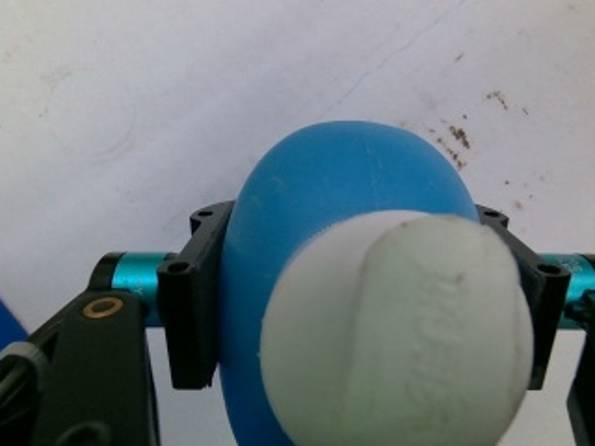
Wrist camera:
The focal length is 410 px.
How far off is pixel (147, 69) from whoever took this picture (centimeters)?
23.2 centimeters
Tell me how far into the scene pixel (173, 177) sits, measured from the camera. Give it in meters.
0.233 meters
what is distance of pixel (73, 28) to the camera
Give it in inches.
9.1 inches
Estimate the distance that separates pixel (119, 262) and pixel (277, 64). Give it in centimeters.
18.0 centimeters
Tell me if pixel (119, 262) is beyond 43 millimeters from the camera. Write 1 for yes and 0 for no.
1
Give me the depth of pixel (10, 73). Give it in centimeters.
23.0 centimeters
